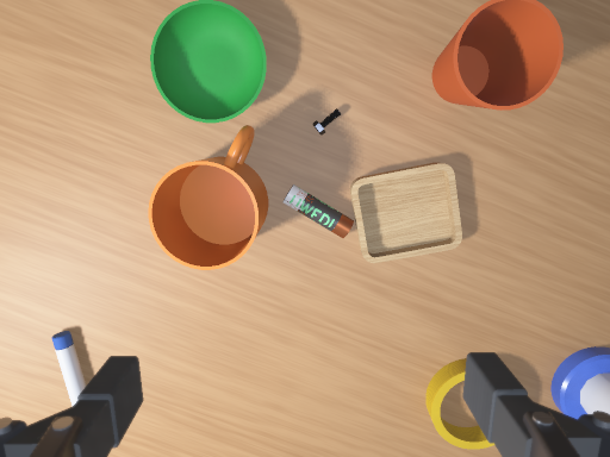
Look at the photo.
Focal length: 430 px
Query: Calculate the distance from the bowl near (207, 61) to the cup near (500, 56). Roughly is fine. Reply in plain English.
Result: Around 0.26 m.
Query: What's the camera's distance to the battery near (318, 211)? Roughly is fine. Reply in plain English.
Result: It's about 0.41 m away.
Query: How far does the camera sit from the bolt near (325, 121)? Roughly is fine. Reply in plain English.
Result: About 0.41 m.
